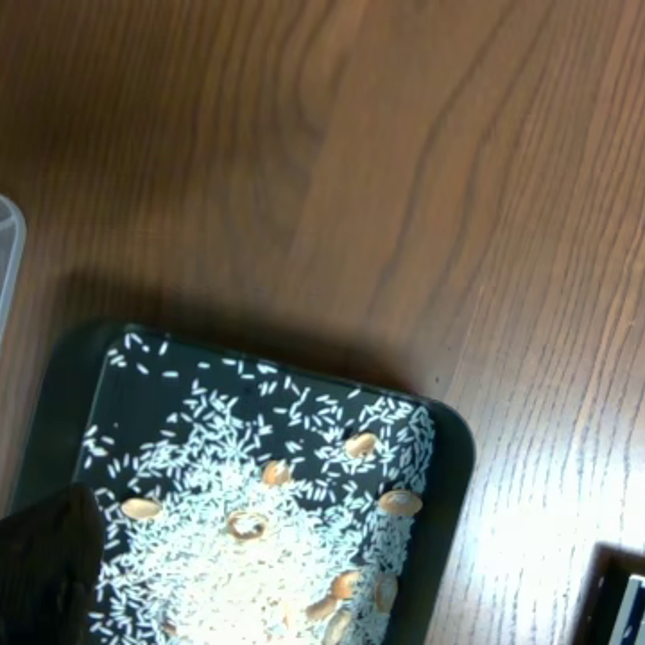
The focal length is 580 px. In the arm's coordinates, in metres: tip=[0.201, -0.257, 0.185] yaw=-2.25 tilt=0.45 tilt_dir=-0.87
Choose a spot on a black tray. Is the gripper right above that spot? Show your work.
Black tray: pixel (49, 468)
Where the gripper would land: (342, 393)
Offset right in the image ≈ -0.140 m
Offset up in the image ≈ -0.036 m
Image right, in the arm's axes = (cos(yaw), sin(yaw)) = (cos(-2.25), sin(-2.25)) = (-0.628, -0.778)
Image up, in the arm's axes = (-sin(yaw), cos(yaw)) = (0.778, -0.628)
Move = offset right × image right + offset up × image up = -0.140 × (-0.628, -0.778) + (-0.036) × (0.778, -0.628) = (0.060, 0.132) m
Target = tip + move = (0.201, -0.257) + (0.060, 0.132) = (0.261, -0.125) m
Length of the move = √(0.060² + 0.132²) = 0.145 m
Lined up (within 0.02 m)? 0.145 ≥ 0.02, so no
